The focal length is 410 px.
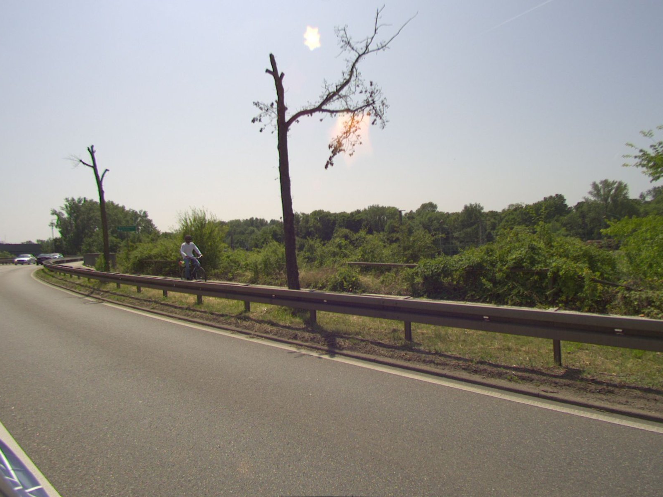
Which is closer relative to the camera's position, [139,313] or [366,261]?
[139,313]

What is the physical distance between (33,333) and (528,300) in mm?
9734

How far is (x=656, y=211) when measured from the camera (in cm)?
844

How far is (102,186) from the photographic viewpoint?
16.6 metres

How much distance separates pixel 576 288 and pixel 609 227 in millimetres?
2553

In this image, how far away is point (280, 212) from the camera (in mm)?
8322

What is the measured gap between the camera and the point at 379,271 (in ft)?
42.1

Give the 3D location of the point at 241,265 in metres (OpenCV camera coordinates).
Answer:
(-3.51, 0.65, 16.00)

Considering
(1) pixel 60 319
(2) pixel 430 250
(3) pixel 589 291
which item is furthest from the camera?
(2) pixel 430 250

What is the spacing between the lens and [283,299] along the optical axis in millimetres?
8611

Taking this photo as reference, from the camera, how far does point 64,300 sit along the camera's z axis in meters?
13.3

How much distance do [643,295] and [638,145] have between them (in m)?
3.62

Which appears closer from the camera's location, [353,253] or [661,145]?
[661,145]

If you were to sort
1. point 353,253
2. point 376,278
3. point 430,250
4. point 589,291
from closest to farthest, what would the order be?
point 589,291
point 376,278
point 430,250
point 353,253

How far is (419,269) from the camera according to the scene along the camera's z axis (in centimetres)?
1142

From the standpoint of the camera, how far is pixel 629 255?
893 cm

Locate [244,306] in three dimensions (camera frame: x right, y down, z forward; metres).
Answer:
(-2.12, 1.35, 9.98)

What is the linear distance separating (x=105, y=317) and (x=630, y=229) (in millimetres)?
11860

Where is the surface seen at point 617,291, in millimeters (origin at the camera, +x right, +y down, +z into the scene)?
(5263, 777, 7669)

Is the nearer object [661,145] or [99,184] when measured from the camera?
[661,145]

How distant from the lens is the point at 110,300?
12.5 metres

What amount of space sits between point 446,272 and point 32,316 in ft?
33.2

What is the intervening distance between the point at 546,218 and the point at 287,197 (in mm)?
5857
